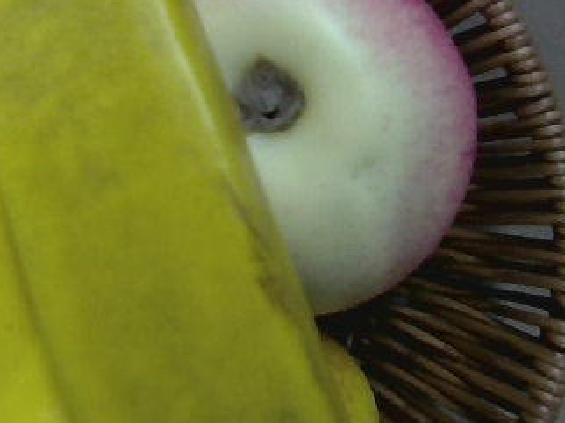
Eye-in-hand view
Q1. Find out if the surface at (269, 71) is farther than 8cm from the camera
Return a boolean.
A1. True

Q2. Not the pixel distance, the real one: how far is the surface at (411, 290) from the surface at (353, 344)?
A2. 2.4cm.

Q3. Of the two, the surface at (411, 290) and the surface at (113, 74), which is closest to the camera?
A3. The surface at (113, 74).

